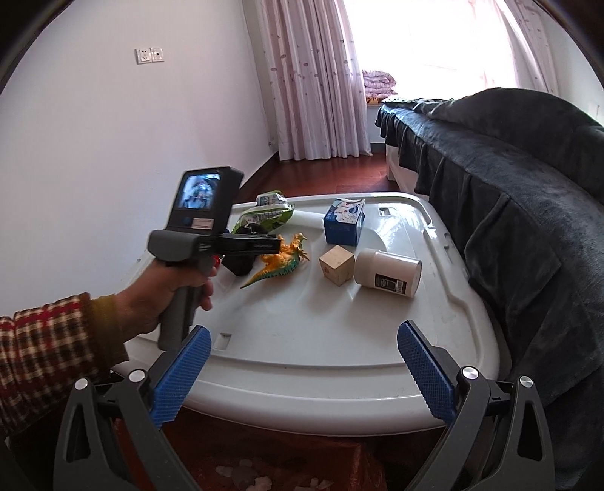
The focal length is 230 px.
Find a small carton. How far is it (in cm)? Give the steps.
Position in the image: (342, 222)
Edge pixels: (323, 219), (362, 223)
Span in pixels = sqrt((362 - 323)**2 + (223 - 219)**2) = 39 px
Physical span ~ 6.1 cm
Distance = focal length * physical span / span in pixels = 230 * 6.1 / 39 = 36.0 cm
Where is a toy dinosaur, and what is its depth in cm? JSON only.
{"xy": [282, 263], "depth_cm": 33.0}
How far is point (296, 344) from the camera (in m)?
0.252
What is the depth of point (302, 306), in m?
0.296
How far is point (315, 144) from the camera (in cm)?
183.4
